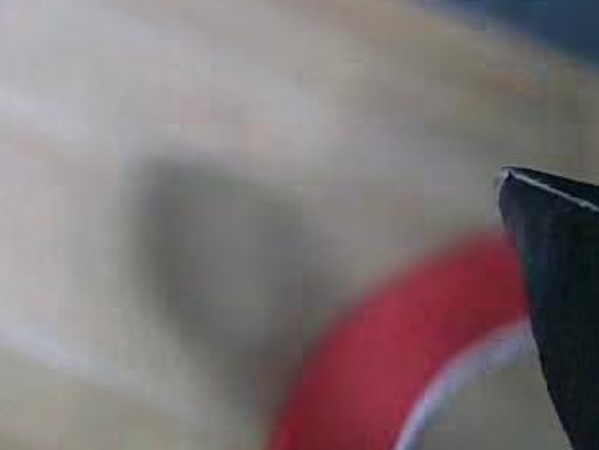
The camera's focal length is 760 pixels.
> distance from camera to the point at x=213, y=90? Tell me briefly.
Roughly 145mm from the viewpoint.
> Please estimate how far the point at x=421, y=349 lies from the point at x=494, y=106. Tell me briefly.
Somewhere around 56mm.
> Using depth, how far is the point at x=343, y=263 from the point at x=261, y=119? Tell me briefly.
About 31mm apart.
